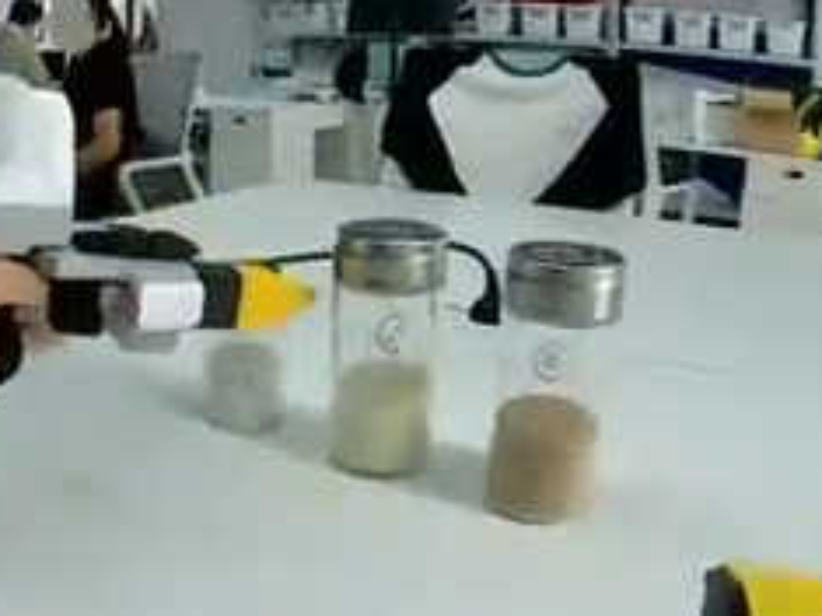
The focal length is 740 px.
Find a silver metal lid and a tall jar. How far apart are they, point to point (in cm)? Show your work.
Silver metal lid: at (564, 281), depth ≈ 29.1 cm
Tall jar: at (386, 260), depth ≈ 33.2 cm
Gap across the image ≈ 7.1 cm
Depth gap = 33.2 − 29.1 = 4.1 cm
Total distance = √(gap across the image² + depth gap²) = √(7.1² + 4.1²) = 8.2 cm
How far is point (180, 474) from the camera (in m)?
0.354
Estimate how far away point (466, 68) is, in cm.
131.2
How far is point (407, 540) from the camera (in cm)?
30.4
